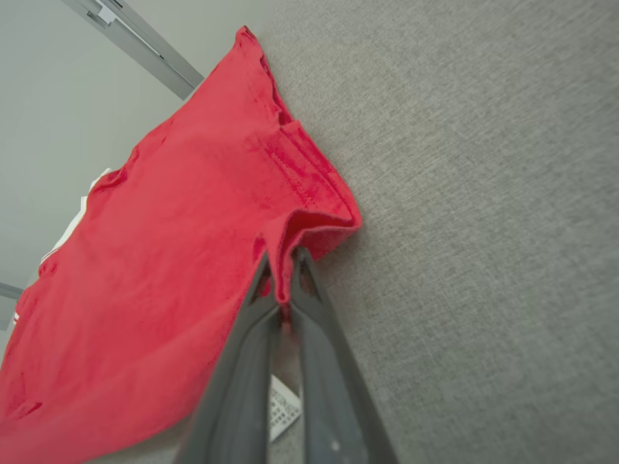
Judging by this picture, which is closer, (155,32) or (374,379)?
(374,379)

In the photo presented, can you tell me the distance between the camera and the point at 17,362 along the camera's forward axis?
296 mm

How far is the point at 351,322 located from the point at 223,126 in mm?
172

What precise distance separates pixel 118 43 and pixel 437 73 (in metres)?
0.68

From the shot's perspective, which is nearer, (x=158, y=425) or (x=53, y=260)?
(x=158, y=425)

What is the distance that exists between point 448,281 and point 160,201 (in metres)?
0.22

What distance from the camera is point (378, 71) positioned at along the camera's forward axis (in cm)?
17.1

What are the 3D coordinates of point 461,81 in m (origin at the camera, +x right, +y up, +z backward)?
(0.064, 0.064, -0.141)

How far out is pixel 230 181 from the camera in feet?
0.65

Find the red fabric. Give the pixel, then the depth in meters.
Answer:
(171, 257), 0.201 meters

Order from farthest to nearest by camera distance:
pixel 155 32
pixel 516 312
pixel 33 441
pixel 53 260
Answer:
pixel 155 32
pixel 53 260
pixel 33 441
pixel 516 312

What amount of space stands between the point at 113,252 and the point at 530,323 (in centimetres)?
28.3

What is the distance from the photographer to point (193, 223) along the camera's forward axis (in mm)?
204

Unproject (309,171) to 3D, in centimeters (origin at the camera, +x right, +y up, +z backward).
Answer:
(0.0, 3.0, -15.8)

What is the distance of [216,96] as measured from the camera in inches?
10.61

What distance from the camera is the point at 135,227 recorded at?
0.838 feet

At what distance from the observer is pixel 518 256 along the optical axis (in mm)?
106

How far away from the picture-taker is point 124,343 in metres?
0.20
